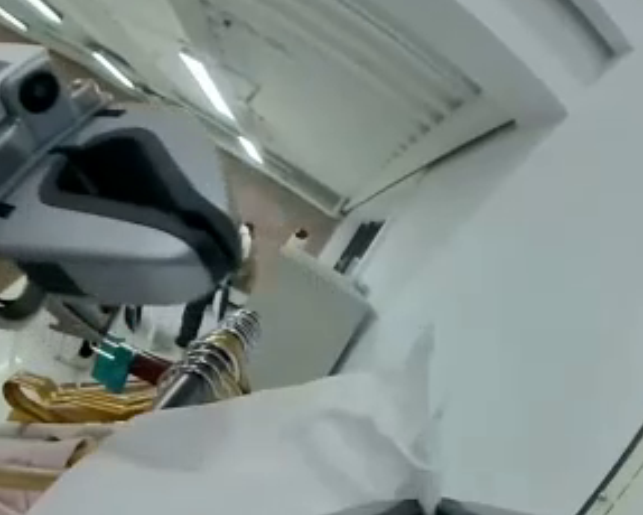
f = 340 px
1. Check whether the spot at (301, 180) lies at a greater depth than the spot at (482, 260).
(A) No
(B) Yes
B
2. The spot at (160, 162) further away than the spot at (229, 75)?
(A) No
(B) Yes
A
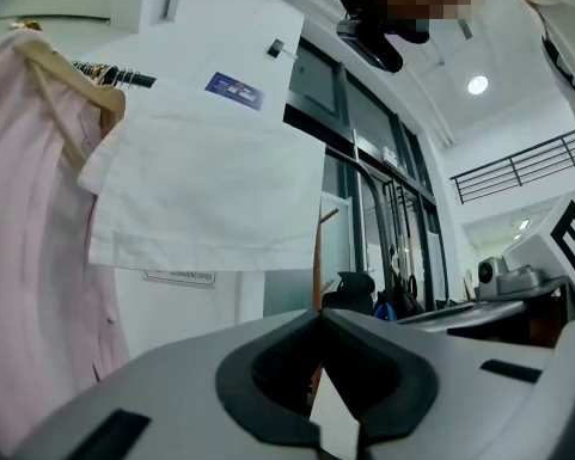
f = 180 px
3. Check whether the spot at (347, 214) lies at a greater depth than the white cloth located at (201, 163).
(A) Yes
(B) No
A
4. The spot at (228, 69) further away than the spot at (332, 202)?
(A) Yes
(B) No
B
